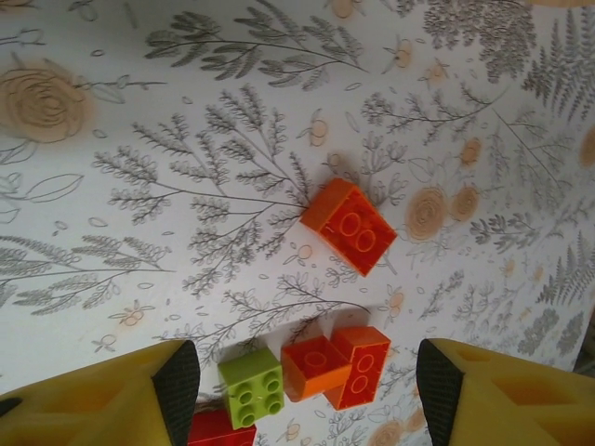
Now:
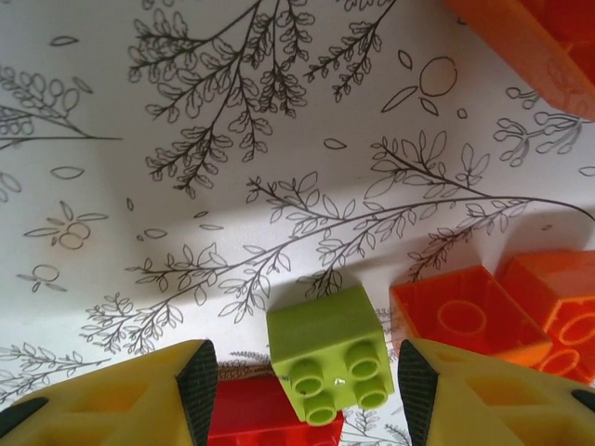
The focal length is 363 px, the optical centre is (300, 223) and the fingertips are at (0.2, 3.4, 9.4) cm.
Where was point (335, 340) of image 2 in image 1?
[259, 372]
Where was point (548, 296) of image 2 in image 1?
[350, 346]
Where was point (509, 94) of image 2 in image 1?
[330, 259]
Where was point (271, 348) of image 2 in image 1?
[225, 380]
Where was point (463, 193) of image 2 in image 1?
[314, 299]
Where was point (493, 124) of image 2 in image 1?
[325, 270]
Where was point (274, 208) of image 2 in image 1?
[233, 305]
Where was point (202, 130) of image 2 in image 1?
[210, 269]
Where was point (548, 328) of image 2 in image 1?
[351, 361]
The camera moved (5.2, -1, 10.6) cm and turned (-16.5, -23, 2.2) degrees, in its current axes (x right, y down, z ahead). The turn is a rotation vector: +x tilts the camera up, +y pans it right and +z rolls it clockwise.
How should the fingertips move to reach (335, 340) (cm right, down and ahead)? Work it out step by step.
In image 1: (259, 372)
Lens distortion: small
Corrected for the turn = (259, 372) rotated by (16.5, 23, -2.2) degrees = (410, 261)
Shift in y = 261 - 340 = -79 px
Pixels from centre = 261 - 223 = 38 px
Depth = (focal length × move down - pixels from centre × move ahead) / shift = (363 × (-1) - 38 × 10.6) / (-79) = (-363 - 402.8) / (-79) = -765.8 / (-79) = 9.7 cm
Right of the camera = (x - centre x) × depth / focal length = (335 - 300) × 9.7 / 363 = 0.9 cm
Down from the camera = (y - centre y) × depth / focal length = (340 - 223) × 9.7 / 363 = 3.1 cm
Offset = (right, down, depth) - fingertips = (0.9, 3.1, 9.7) - (0.2, 3.4, 9.4) = (0.7, -0.3, 0.3) cm
If I closed now, would that point be between the fingertips? yes
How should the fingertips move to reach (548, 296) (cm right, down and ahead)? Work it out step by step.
In image 1: (350, 346)
Lens distortion: small
Corrected for the turn = (350, 346) rotated by (16.5, 23, -2.2) degrees = (513, 240)
Shift in y = 240 - 296 = -56 px
Pixels from centre = 240 - 223 = 17 px
Depth = (focal length × move down - pixels from centre × move ahead) / shift = (363 × (-1) - 17 × 10.6) / (-56) = (-363 - 180.2) / (-56) = -543.2 / (-56) = 9.7 cm
Right of the camera = (x - centre x) × depth / focal length = (548 - 300) × 9.7 / 363 = 6.6 cm
Down from the camera = (y - centre y) × depth / focal length = (296 - 223) × 9.7 / 363 = 2.0 cm
Offset = (right, down, depth) - fingertips = (6.6, 2.0, 9.7) - (0.2, 3.4, 9.4) = (6.4, -1.4, 0.3) cm
If I closed now, would that point be between the fingertips? no
